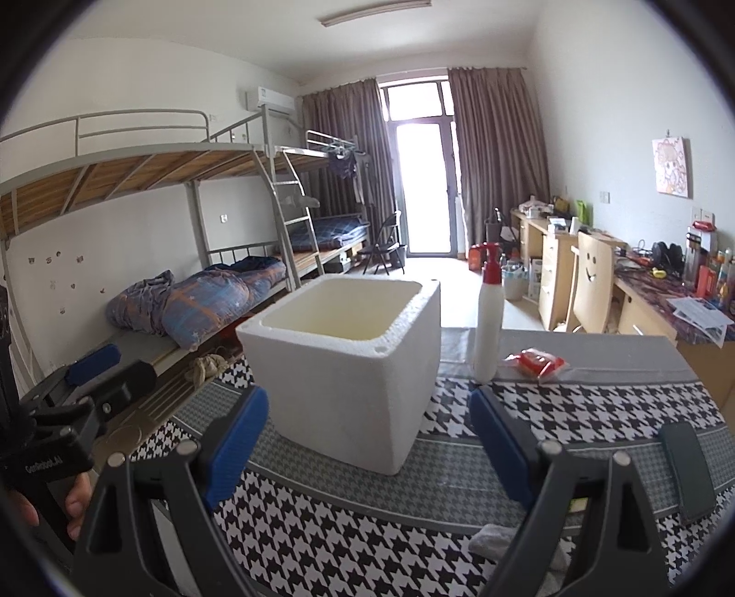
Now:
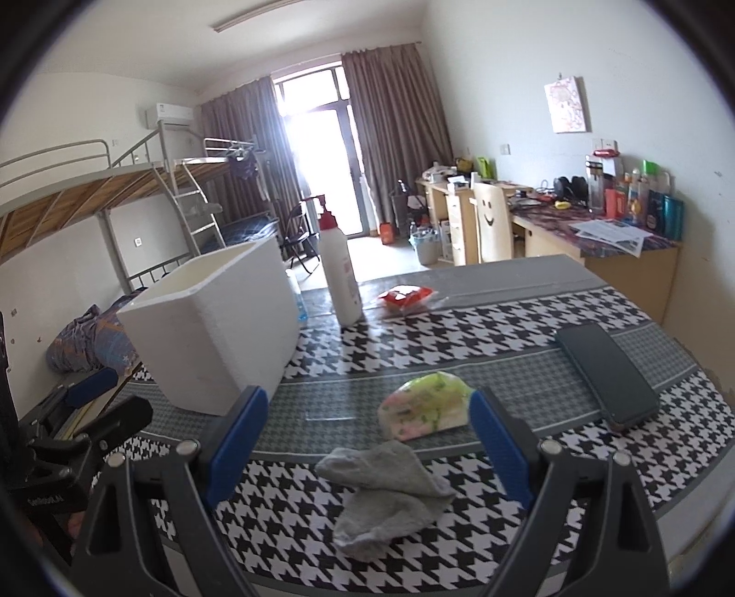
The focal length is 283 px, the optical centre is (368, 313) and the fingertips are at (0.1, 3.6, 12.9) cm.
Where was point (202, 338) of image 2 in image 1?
[374, 401]
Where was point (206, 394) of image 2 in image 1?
[345, 447]
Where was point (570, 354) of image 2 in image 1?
[668, 451]
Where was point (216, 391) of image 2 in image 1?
[362, 449]
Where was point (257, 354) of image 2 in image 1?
[411, 414]
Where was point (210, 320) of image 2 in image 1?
[392, 385]
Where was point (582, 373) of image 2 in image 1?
[674, 470]
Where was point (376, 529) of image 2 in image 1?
out of view
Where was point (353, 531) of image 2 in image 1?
out of view
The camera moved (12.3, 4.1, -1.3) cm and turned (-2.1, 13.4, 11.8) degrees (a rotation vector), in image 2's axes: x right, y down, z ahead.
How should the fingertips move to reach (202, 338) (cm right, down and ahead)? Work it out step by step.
Match in image 1: (374, 401)
Lens distortion: too large to triangulate
Depth by eye ~ 23.0 cm
Right of the camera ~ -15.4 cm
Down from the camera ~ 2.4 cm
From the fingertips = (right, down, depth) - fingertips = (-15.4, 2.4, 23.0) - (0.1, 3.6, 12.9) = (-15.5, -1.2, 10.1) cm
Would closing now pinch that exact spot? no
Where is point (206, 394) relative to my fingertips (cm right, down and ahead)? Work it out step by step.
Match in image 1: (345, 447)
Lens distortion: too large to triangulate
Depth by eye ~ 27.7 cm
Right of the camera ~ -18.7 cm
Down from the camera ~ 9.4 cm
From the fingertips = (right, down, depth) - fingertips = (-18.7, 9.4, 27.7) - (0.1, 3.6, 12.9) = (-18.8, 5.8, 14.8) cm
Would closing now pinch that exact spot? no
